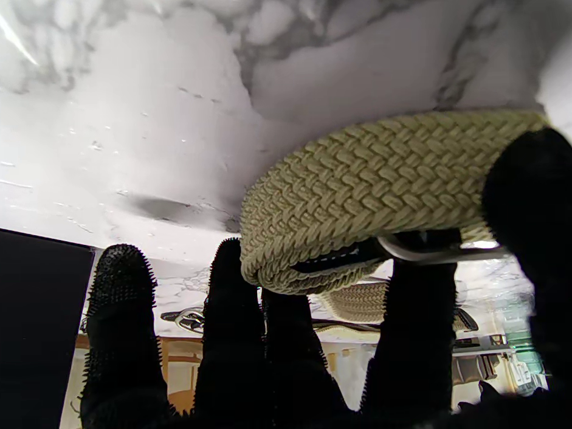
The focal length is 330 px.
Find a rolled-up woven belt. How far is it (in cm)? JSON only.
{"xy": [386, 178], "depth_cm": 8.2}
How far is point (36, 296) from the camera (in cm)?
14.6
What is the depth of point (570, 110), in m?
0.102
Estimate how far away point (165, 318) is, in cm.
34.2
